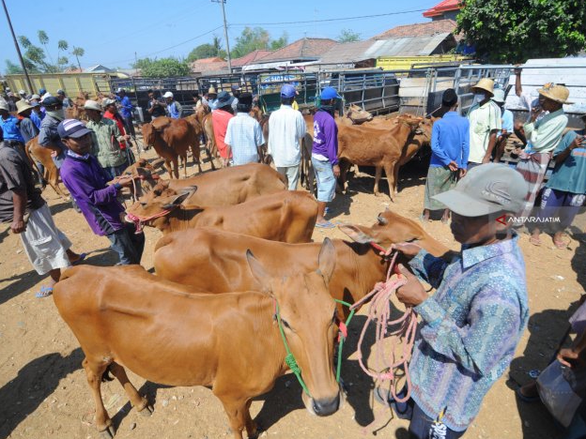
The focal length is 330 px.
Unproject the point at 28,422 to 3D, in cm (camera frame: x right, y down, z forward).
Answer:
(-254, 196, 321)

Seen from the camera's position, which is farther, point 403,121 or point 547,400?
point 403,121

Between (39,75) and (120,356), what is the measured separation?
3506cm

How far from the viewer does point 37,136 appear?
883cm

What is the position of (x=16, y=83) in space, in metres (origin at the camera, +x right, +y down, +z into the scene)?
(-24.35, -11.96, 29.44)

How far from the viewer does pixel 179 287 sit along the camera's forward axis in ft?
9.15

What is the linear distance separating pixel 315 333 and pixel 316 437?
1.63m

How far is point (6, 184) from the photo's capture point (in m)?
4.19

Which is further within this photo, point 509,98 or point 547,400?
point 509,98

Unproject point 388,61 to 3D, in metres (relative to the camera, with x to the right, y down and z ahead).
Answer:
(6.80, -11.27, 23.55)

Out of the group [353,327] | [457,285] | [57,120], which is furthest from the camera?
[57,120]

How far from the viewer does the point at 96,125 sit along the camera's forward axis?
6683 millimetres

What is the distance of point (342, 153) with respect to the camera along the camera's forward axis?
26.9 ft

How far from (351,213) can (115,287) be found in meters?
5.51

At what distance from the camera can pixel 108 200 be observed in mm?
3960

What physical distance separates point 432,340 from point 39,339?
473 cm

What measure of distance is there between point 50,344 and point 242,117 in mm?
4746

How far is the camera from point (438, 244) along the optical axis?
113 inches

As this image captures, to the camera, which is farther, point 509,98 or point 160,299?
point 509,98

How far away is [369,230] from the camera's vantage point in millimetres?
2980

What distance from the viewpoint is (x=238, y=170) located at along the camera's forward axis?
19.2 ft

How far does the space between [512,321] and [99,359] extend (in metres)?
3.07

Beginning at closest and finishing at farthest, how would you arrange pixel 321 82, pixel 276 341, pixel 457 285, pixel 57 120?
pixel 457 285
pixel 276 341
pixel 57 120
pixel 321 82
